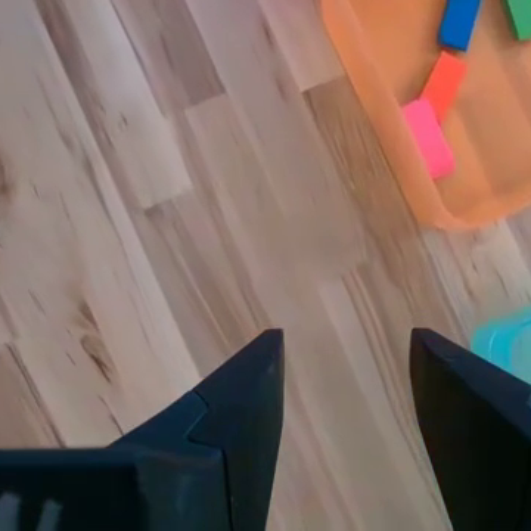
Depth estimate for the pink-red eraser at (419, 109), please. No need to be exact. Tell me briefly.
Looks like 30 centimetres.

I need to center on the pink-red eraser at (419, 109). Shift left or right? Tell me briefly.
The answer is right.

distance left right from fingers to the blue eraser at (462, 27)? No need to be exact. Tell me briefly.
Close to 9 centimetres right.

